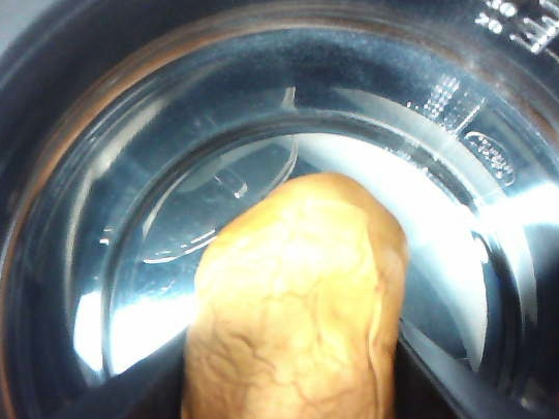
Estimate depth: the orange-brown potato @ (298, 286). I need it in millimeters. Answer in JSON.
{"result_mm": 92}
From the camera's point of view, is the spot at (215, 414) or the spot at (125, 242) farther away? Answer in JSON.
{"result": "spot at (125, 242)"}
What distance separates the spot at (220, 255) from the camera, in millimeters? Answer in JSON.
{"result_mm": 99}
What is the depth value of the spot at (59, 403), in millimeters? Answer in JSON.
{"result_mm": 154}
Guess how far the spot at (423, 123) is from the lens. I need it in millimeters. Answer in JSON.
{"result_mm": 157}
